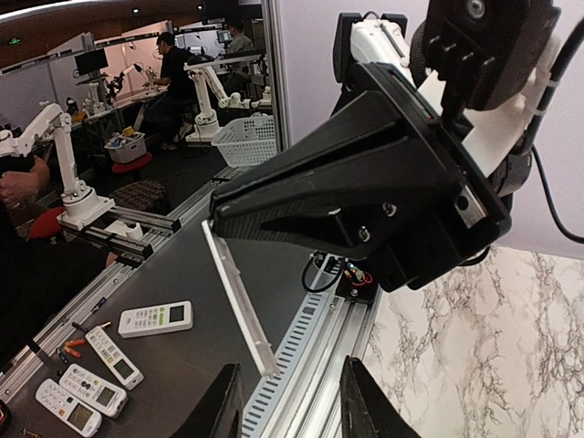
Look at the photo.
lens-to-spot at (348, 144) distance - 11 cm.
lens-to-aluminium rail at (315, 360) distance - 43 cm.
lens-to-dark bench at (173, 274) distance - 62 cm.
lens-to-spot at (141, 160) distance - 217 cm.
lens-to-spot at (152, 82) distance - 322 cm.
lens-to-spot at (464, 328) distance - 44 cm.
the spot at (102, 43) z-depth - 279 cm.
